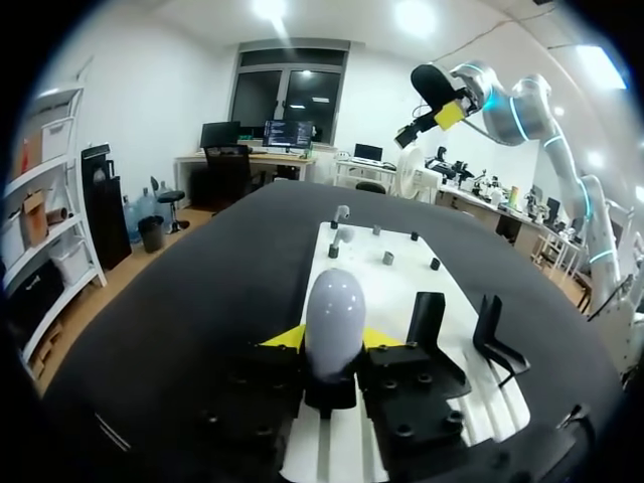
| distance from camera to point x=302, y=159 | 1.962 m. |
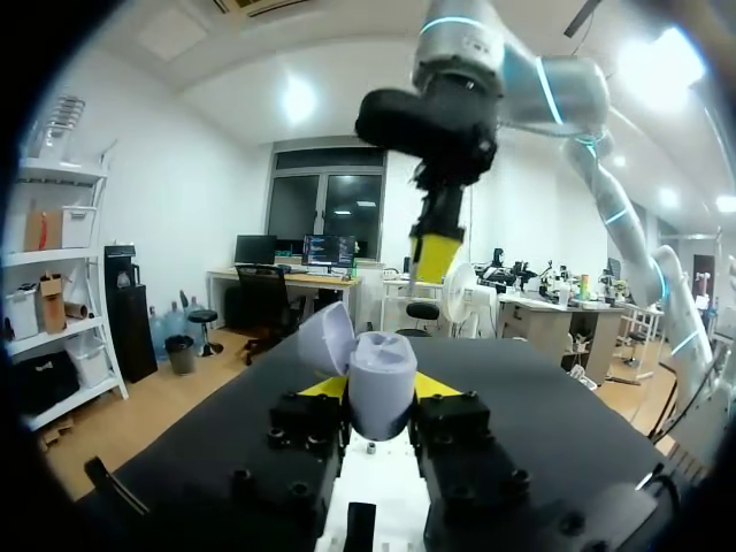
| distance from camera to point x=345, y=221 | 3.042 m. |
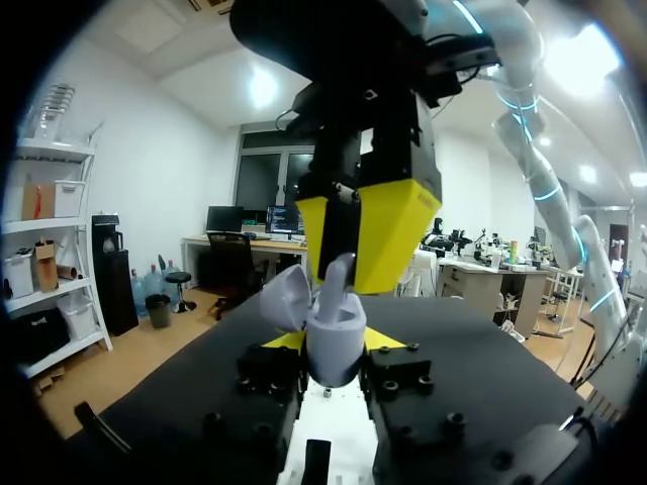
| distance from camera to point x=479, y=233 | 2.502 m. |
